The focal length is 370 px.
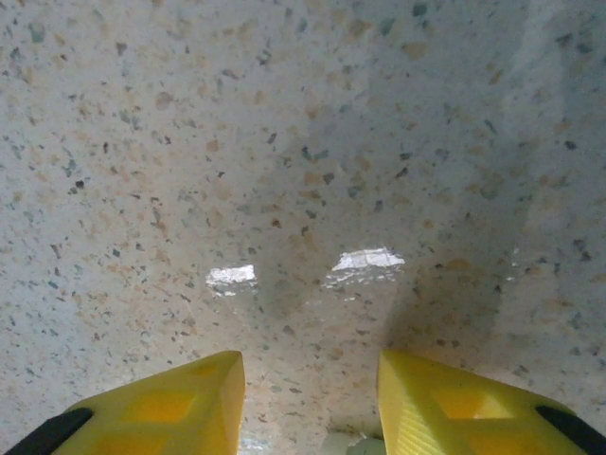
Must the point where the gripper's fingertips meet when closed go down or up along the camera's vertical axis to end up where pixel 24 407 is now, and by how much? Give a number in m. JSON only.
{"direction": "down", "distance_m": 0.044}

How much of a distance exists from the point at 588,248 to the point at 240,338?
0.085 metres

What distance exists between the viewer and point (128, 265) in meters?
0.103

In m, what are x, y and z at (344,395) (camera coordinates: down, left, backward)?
(0.047, -0.011, -0.107)

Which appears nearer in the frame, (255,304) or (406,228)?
(406,228)

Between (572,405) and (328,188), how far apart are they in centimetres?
7.9

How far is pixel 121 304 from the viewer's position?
0.112m

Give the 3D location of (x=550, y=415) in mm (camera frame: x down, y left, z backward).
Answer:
(30, -40, -59)

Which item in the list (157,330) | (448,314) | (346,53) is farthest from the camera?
(157,330)

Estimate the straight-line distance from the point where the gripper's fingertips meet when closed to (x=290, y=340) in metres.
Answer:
0.011

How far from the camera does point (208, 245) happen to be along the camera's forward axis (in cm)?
9.2

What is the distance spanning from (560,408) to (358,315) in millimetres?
43

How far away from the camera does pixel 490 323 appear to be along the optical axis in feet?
0.270

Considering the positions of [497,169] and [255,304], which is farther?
[255,304]

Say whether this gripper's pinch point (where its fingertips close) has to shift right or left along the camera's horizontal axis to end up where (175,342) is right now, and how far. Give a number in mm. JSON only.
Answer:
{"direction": "left", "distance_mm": 41}

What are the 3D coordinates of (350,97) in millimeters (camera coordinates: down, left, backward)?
(-24, -8, -66)

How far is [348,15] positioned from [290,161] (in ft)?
0.092

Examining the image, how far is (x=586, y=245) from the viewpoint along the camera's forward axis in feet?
0.225

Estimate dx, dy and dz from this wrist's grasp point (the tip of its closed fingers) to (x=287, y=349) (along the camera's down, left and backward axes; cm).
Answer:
(-0.2, 0.6, -1.0)

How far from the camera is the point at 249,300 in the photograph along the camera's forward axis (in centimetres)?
9.8

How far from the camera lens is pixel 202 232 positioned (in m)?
0.090

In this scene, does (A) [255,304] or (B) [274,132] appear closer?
(B) [274,132]

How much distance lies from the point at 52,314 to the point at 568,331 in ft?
0.488

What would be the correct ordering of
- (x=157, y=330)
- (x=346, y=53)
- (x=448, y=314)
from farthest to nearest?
(x=157, y=330)
(x=448, y=314)
(x=346, y=53)

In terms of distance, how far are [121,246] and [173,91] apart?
4.7 centimetres

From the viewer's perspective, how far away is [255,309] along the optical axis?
0.324 ft

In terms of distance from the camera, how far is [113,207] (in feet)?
0.307
